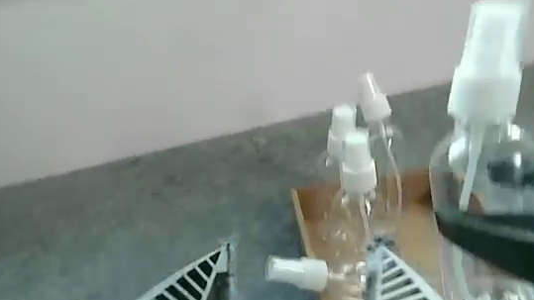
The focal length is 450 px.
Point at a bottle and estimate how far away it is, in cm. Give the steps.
Position in the image: (390, 172)
Edge pixels: (375, 80), (395, 226)
Size in the image = √((395 − 375)² + (226 − 80)²) = 147 px
Physical size ≈ 12.9 cm
Depth = focal length × physical size ÷ size in the image = 450 × 12.9 ÷ 147 = 39.5 cm
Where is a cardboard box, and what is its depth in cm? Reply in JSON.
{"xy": [417, 238], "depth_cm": 38.0}
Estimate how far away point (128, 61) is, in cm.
47.2
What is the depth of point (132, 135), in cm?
52.9
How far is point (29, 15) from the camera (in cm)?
41.7
